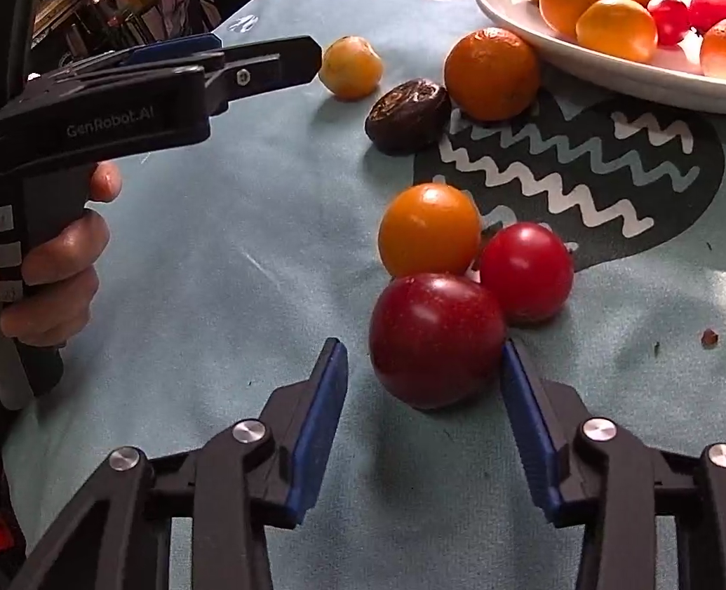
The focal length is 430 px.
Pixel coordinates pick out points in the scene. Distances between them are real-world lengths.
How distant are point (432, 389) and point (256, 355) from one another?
82 millimetres

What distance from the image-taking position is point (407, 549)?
0.367 feet

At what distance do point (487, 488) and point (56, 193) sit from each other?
0.181m

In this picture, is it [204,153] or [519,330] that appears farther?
[204,153]

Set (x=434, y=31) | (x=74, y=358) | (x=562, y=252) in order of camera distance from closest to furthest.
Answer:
(x=562, y=252) < (x=74, y=358) < (x=434, y=31)

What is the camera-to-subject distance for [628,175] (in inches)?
5.78

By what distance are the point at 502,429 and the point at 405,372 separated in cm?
3.7

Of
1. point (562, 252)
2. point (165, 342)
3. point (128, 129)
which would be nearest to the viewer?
point (128, 129)

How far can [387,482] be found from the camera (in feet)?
0.409

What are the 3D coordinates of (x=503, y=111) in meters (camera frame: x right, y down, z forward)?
(0.064, -0.084, 0.179)

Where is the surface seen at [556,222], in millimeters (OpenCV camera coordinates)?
(73, -27, 151)

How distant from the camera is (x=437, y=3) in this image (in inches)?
11.03

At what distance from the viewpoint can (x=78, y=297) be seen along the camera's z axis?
0.529ft

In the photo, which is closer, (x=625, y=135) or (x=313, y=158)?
(x=625, y=135)

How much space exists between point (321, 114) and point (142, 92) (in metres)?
0.168

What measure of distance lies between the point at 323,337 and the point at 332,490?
0.057 metres

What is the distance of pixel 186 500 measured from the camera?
7.3 centimetres

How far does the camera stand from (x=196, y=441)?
0.156m

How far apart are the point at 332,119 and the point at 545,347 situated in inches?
7.03

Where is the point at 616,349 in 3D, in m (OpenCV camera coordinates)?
(0.079, 0.019, 0.119)

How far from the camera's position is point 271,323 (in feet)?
0.571

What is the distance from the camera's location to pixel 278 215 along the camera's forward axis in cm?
20.8

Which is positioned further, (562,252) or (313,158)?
(313,158)
